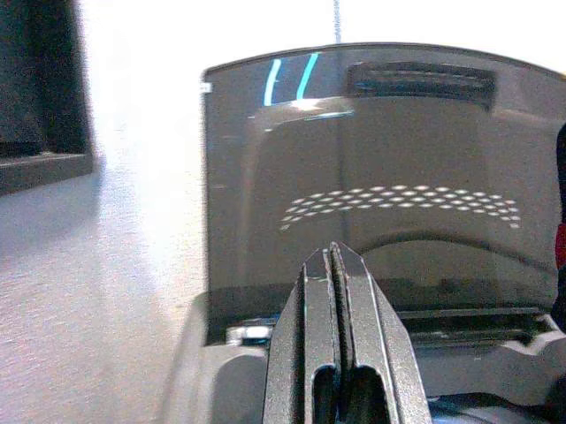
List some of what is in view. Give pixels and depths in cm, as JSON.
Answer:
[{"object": "raised lid", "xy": [379, 160], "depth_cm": 37.3}]

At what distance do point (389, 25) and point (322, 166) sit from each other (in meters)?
0.303

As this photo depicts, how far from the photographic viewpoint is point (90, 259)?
47.5 cm

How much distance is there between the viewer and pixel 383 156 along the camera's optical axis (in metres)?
0.373

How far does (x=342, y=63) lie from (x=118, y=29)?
314 mm

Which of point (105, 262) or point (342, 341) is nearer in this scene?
point (342, 341)

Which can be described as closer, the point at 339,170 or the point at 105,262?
the point at 339,170

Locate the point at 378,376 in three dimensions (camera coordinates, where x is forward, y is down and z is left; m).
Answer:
(0.066, 0.030, -0.017)

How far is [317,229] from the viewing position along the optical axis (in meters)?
0.374

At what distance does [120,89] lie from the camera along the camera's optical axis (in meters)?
0.473

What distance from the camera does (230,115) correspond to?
0.345 metres

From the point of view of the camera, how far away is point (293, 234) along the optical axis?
0.370 m

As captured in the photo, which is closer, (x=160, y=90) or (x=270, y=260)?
(x=270, y=260)

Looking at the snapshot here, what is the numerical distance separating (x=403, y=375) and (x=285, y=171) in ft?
0.991

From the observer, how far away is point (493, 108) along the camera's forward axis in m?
0.381

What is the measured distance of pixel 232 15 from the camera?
49.8 cm

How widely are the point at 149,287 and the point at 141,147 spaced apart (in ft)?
0.646

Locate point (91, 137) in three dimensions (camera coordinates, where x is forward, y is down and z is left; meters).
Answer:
(0.462, -0.095, 0.250)
